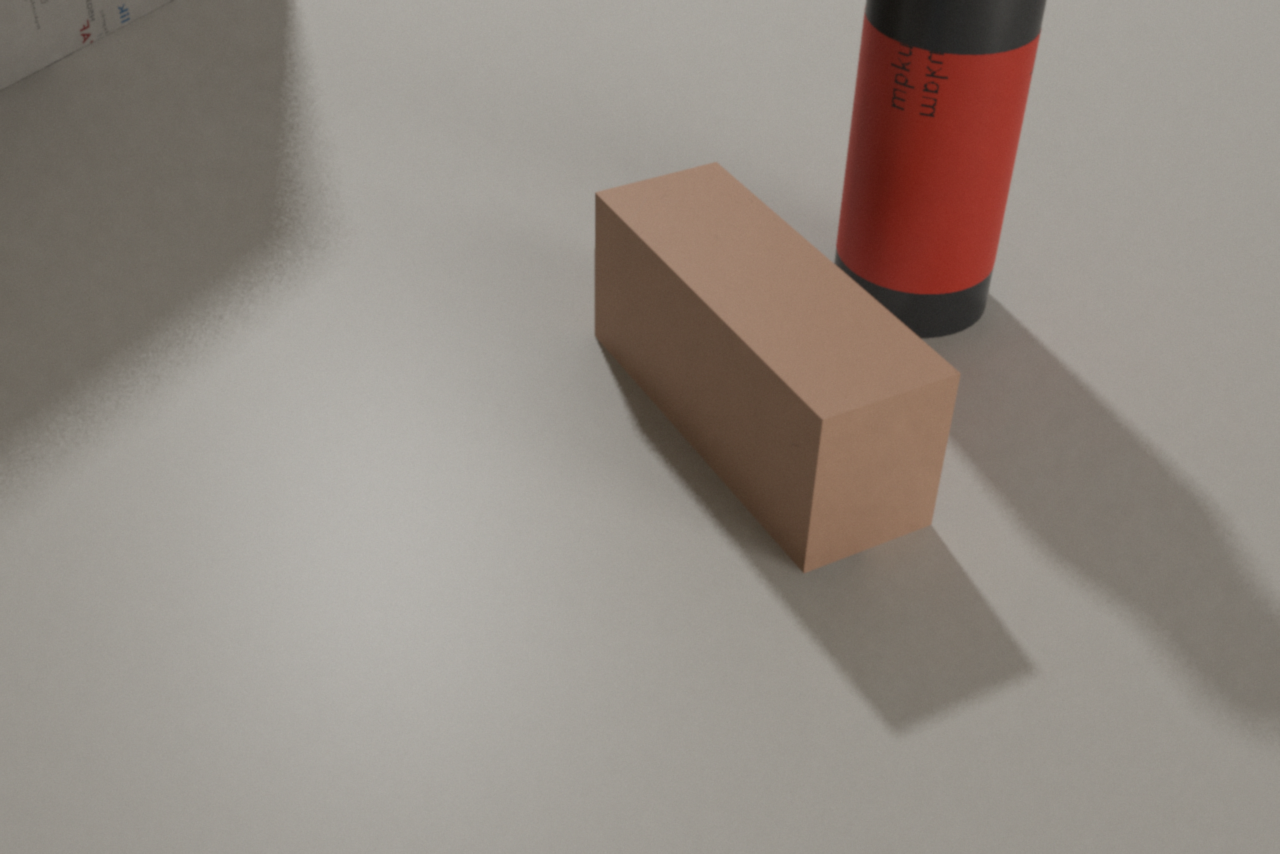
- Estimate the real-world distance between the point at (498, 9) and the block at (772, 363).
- 30.7 cm
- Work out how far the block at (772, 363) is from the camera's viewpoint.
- 34.1 cm
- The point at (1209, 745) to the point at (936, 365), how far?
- 9.9 cm
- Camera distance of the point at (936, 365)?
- 34.2 cm
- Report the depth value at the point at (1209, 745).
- 31.7 cm
